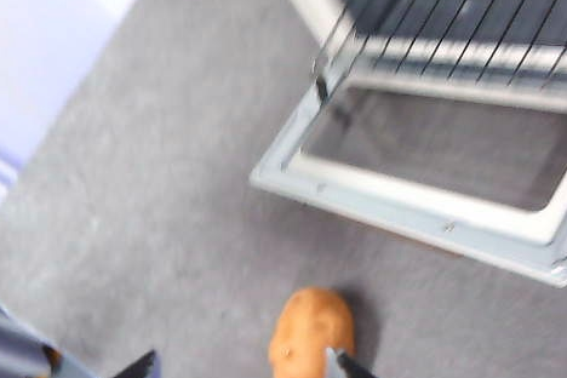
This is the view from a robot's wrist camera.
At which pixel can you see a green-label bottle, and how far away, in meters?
I can't answer that: there isn't a green-label bottle in the photo.

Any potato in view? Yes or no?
Yes.

